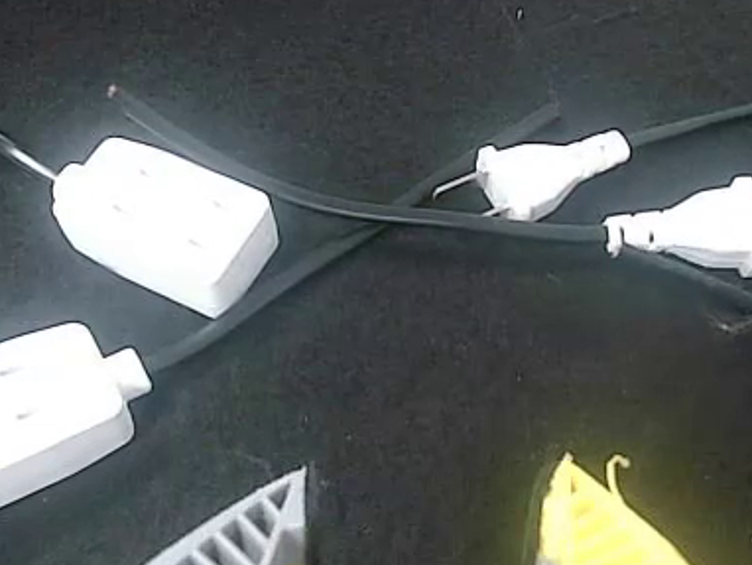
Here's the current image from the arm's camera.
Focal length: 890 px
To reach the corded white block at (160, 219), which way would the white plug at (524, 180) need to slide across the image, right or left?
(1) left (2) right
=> 1
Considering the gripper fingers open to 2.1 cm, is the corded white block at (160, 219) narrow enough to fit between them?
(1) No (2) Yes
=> 1
